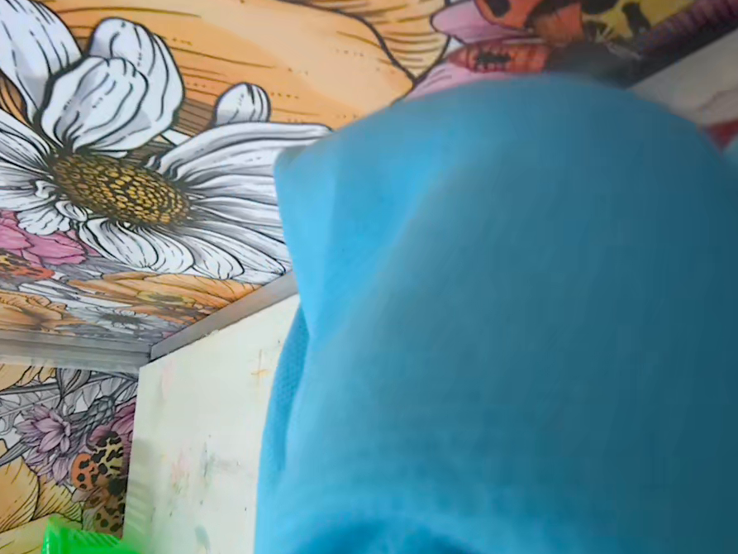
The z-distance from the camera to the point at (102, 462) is 90.6 cm.
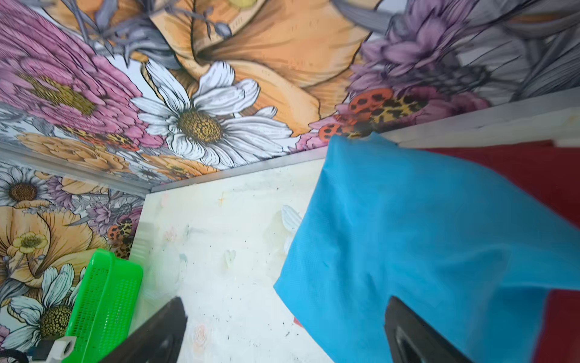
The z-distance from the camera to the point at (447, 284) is 12.6 cm.
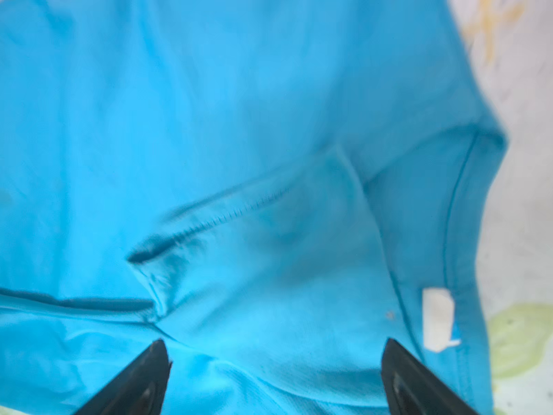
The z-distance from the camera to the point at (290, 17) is 12.1 cm.
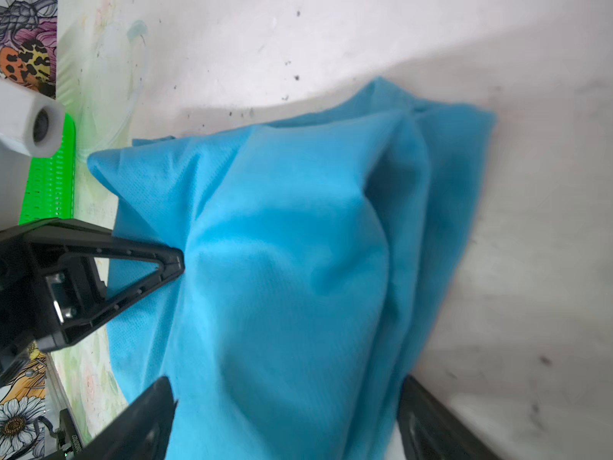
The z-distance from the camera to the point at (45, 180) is 34.7 cm.
